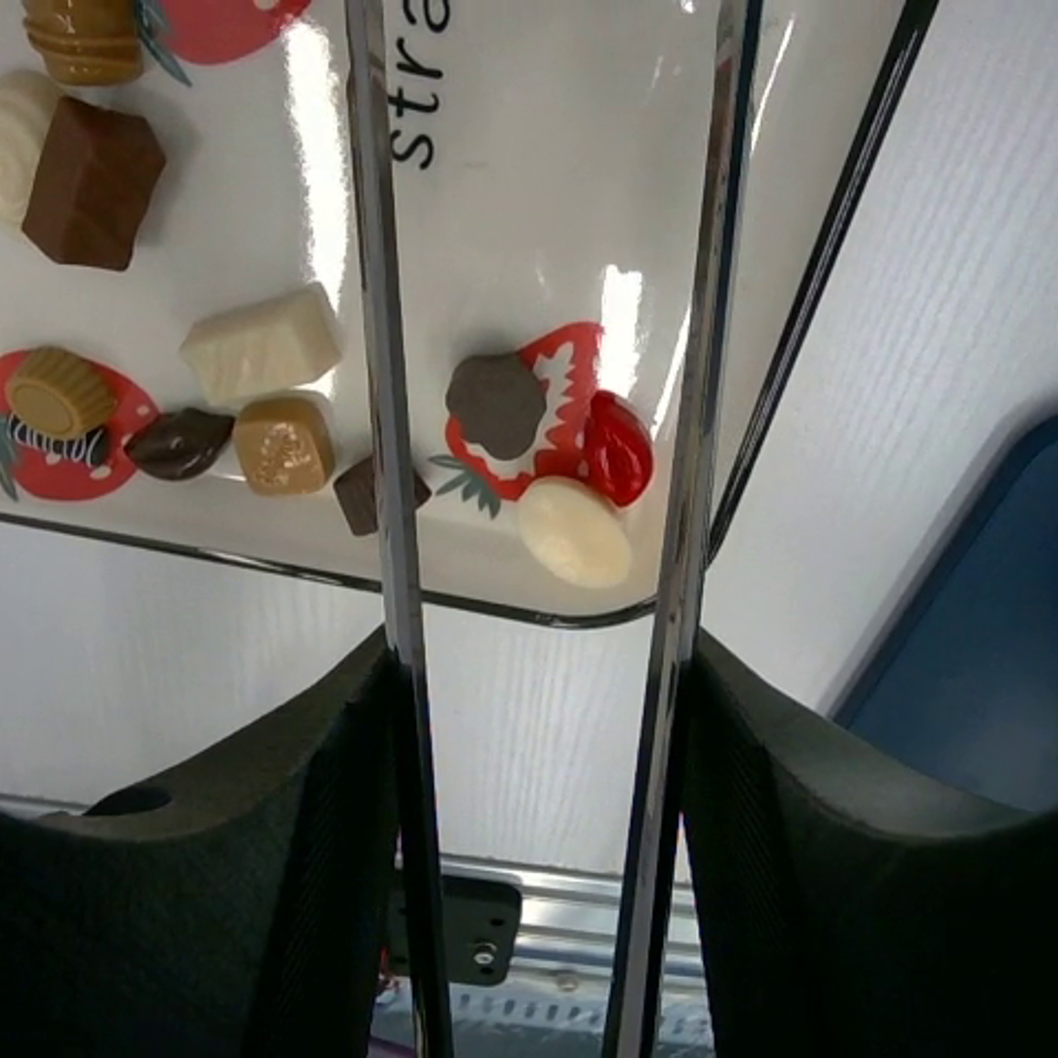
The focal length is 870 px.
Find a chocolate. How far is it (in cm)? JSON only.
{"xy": [104, 159], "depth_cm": 19.1}
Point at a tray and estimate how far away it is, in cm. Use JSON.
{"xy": [549, 120], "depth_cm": 20.1}
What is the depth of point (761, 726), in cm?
9.5
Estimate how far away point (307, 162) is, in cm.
20.8
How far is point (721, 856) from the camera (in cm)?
9.9
